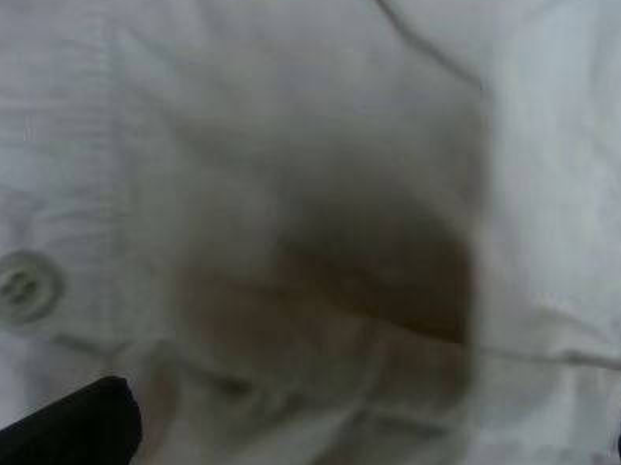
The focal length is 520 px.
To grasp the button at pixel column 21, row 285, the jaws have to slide left.
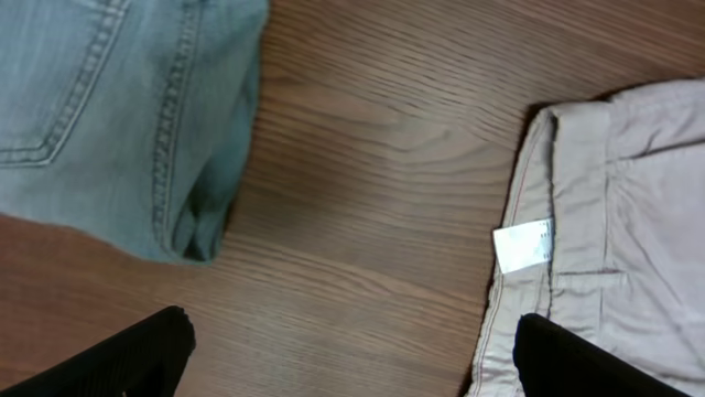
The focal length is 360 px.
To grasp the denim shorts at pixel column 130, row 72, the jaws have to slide left.
